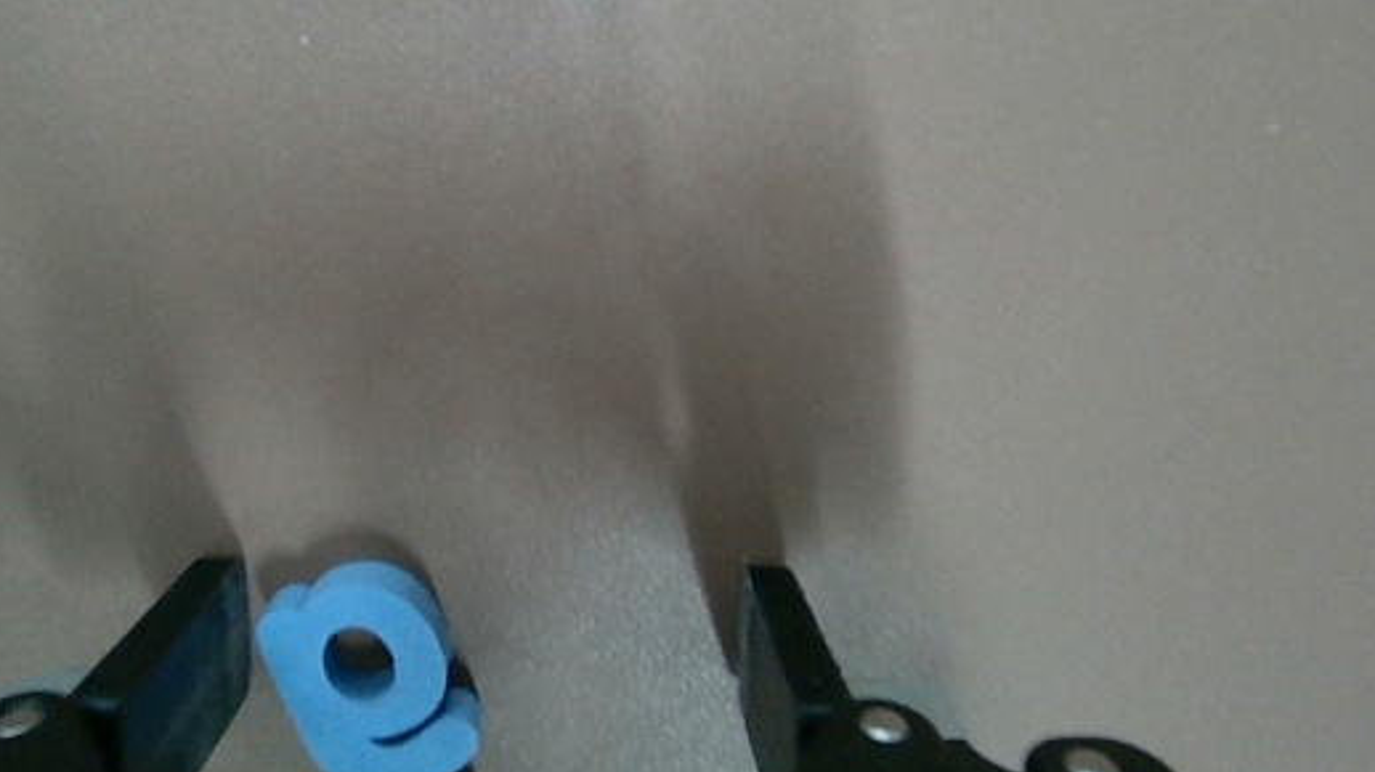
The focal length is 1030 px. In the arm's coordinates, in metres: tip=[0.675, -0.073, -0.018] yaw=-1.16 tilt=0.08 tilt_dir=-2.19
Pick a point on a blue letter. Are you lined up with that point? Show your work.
Blue letter: at (362, 667)
Where the gripper would land: (495, 630)
Error right in the picture ≈ -0.020 m
Error up in the picture ≈ 0.002 m
Picture right, in the arm's axes = (cos(yaw), sin(yaw)) = (cos(-1.16), sin(-1.16)) = (0.399, -0.917)
Picture up, in the arm's axes = (-sin(yaw), cos(yaw)) = (0.917, 0.399)
Move = error right × picture right + error up × picture up = -0.020 × (0.399, -0.917) + 0.002 × (0.917, 0.399) = (-0.006, 0.019) m
New position = tip + move = (0.675, -0.073) + (-0.006, 0.019) = (0.669, -0.054) m
Distance to move = √((-0.006)² + 0.019²) = 0.01992 m
Lined up (within 0.02 m)? 0.01992 < 0.02, so yes
